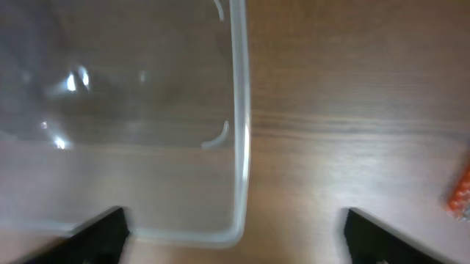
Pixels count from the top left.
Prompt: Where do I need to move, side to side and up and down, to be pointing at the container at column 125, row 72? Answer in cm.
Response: 10.0 cm left, 3.0 cm up.

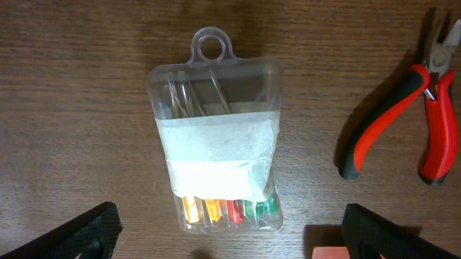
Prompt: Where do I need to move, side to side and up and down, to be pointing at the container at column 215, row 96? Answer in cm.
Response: 0.7 cm left, 3.7 cm up.

